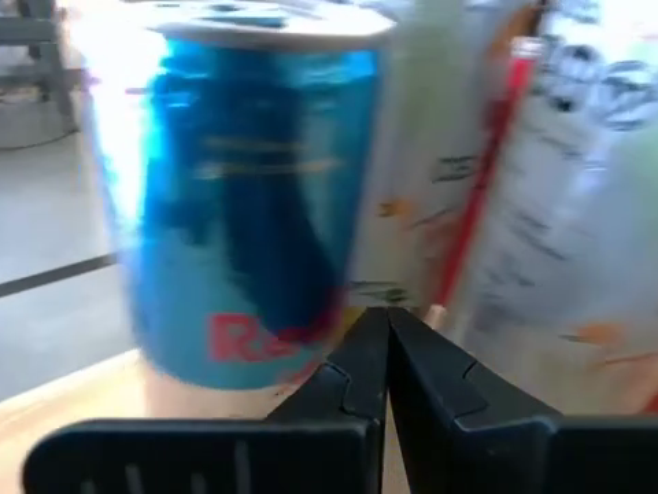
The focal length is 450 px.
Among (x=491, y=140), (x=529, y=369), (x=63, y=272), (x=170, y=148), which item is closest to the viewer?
(x=170, y=148)

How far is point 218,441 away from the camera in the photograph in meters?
0.035

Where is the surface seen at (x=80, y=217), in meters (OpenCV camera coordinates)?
(-1.037, -0.123, 1.889)

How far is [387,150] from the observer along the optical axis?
118 mm

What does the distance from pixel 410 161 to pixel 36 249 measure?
1.919 m

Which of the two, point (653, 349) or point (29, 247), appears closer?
point (653, 349)

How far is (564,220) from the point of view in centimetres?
8.4

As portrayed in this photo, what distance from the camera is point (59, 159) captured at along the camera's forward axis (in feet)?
7.494

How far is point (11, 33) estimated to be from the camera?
7.576 ft

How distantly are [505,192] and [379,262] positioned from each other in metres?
0.050

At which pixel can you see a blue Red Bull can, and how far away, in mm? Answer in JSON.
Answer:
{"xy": [243, 192], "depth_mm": 82}

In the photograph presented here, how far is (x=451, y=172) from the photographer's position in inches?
4.82

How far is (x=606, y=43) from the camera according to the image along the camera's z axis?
71mm

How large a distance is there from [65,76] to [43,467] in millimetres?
3183

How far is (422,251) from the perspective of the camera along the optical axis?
136mm

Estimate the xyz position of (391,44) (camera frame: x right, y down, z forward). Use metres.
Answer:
(0.015, -0.047, 0.104)

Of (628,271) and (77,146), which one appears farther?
(77,146)

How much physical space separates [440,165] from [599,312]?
0.055 m
